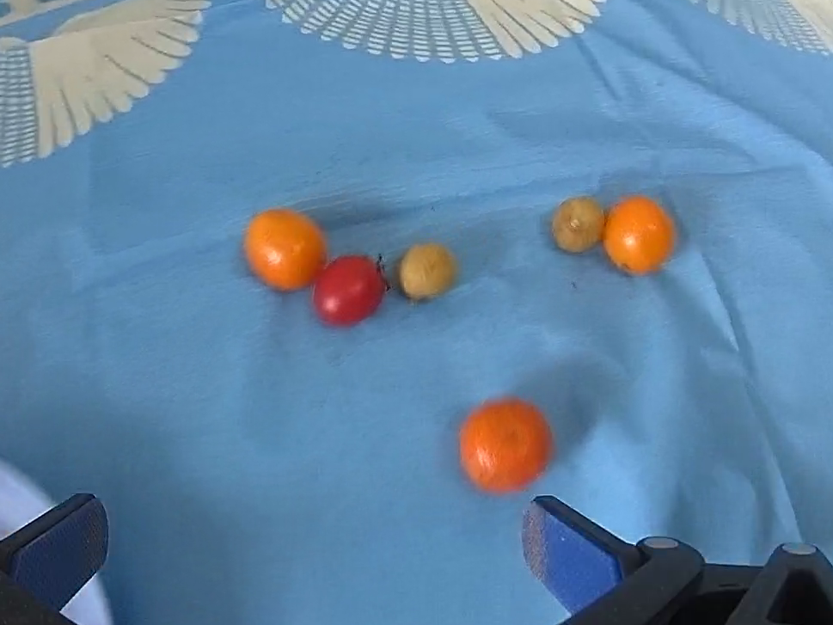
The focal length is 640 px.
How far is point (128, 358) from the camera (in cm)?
29.5
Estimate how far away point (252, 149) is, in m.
0.34
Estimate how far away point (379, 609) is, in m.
0.24
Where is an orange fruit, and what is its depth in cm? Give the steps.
Pixel: (506, 438)
Edge pixels: (506, 398), (506, 492)
Size in pixels = 492 − 398 = 94 px
Real size ≈ 3.7 cm
Distance from the camera = focal length × real size ÷ size in pixels = 640 × 3.7 ÷ 94 = 25.2 cm
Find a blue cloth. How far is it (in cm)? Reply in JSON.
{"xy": [62, 313], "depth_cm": 30.8}
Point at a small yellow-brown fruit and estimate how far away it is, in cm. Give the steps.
Pixel: (430, 266)
Edge pixels: (398, 275), (456, 267)
Size in pixels = √((456 − 398)² + (275 − 267)²) = 59 px
Real size ≈ 2.7 cm
Distance from the camera = focal length × real size ÷ size in pixels = 640 × 2.7 ÷ 59 = 29.3 cm
